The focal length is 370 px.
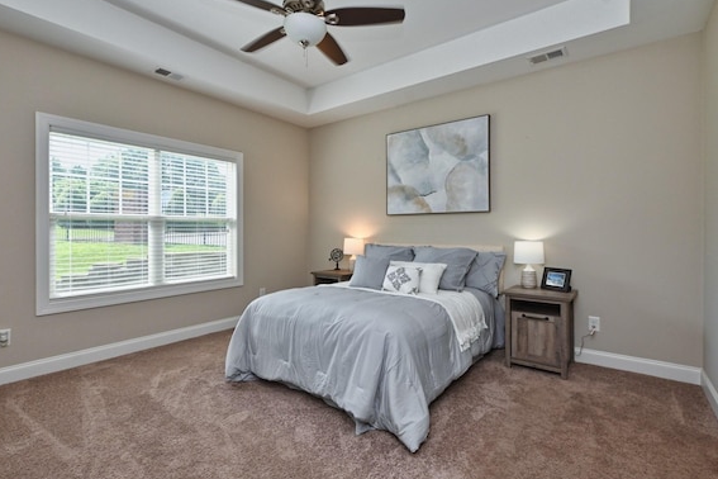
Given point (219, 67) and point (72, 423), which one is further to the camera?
point (219, 67)

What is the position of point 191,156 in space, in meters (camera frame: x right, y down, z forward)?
(-1.87, -0.92, 4.13)

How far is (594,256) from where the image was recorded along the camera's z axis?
3.32 meters

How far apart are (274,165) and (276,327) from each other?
289 centimetres

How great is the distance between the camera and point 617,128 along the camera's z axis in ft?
10.5

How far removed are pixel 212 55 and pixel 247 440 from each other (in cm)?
361

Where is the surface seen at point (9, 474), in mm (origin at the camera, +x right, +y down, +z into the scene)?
(-1696, 1139, 1773)

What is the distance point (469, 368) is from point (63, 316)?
11.3 ft

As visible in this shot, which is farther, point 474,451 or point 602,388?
point 602,388

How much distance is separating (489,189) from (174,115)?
3415mm

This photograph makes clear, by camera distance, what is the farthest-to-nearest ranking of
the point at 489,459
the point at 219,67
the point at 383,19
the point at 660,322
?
the point at 219,67
the point at 660,322
the point at 383,19
the point at 489,459

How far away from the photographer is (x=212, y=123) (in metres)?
4.29

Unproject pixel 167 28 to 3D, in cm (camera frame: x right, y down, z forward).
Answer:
(-177, -195, 343)

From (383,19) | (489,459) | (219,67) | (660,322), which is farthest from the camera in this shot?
(219,67)

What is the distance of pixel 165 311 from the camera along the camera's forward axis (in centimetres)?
390

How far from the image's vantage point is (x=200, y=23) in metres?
3.34

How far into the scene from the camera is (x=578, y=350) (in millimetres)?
3377

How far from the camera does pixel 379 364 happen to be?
216cm

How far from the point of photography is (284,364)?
8.72 ft

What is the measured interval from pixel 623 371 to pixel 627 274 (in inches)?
31.9

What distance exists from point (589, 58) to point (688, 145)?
3.55 feet

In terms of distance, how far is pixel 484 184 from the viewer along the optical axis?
153 inches

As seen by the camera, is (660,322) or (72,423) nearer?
(72,423)
